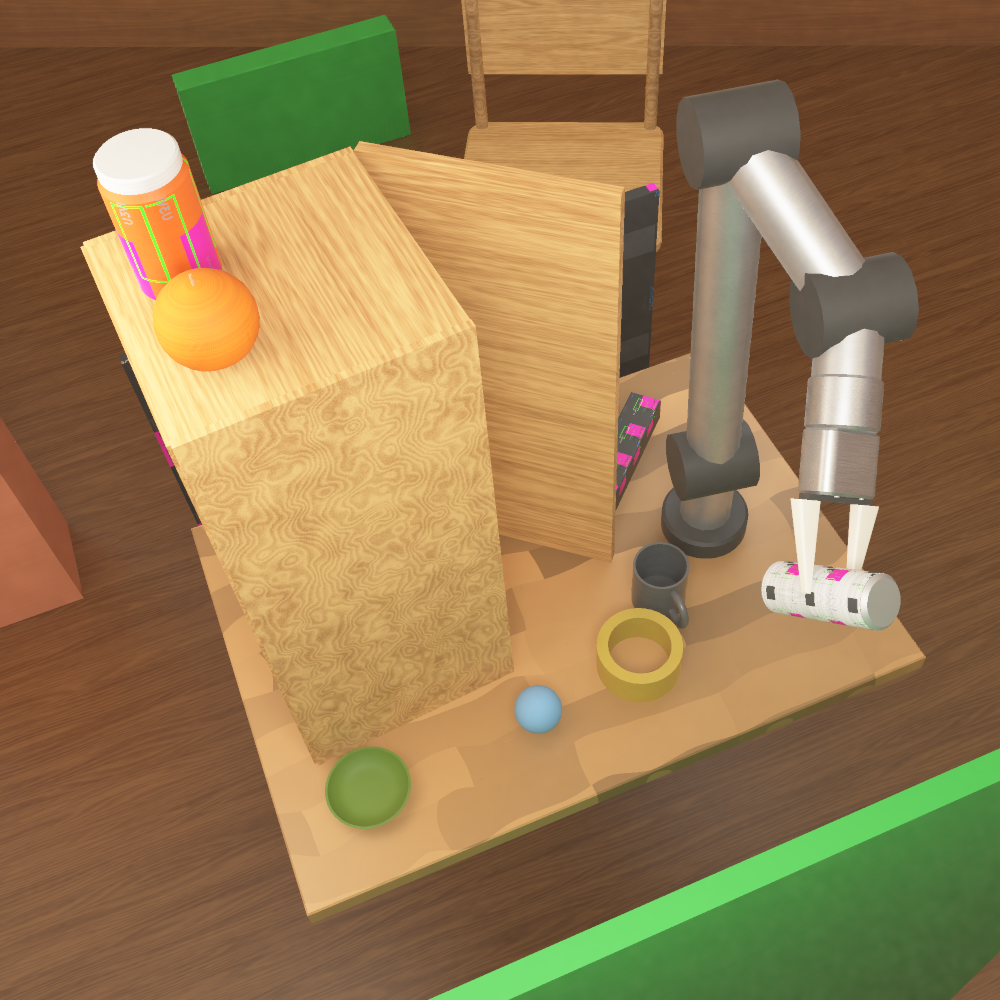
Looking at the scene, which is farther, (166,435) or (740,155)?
(740,155)

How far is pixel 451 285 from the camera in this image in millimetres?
1210

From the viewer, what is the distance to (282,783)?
1379 millimetres

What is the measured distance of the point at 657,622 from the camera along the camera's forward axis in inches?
55.90

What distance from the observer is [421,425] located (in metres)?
1.02

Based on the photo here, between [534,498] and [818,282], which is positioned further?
[534,498]

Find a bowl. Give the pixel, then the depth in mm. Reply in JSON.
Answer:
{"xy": [367, 787], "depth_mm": 1365}

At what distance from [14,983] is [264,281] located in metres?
1.61

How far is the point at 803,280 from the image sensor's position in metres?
1.11

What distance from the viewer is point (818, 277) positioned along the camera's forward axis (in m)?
1.09

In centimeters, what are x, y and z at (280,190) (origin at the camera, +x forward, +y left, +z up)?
(107.7, 20.2, 28.5)

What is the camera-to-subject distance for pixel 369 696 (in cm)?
132.5

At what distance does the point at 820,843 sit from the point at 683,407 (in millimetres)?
959

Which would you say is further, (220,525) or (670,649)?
(670,649)

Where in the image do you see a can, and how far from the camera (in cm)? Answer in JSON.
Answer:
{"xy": [833, 595], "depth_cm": 108.4}

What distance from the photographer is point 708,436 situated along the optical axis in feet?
4.49

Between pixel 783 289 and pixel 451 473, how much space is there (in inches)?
81.08

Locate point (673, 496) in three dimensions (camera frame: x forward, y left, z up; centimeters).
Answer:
(154.5, -22.9, 0.5)

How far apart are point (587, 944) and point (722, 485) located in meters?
0.75
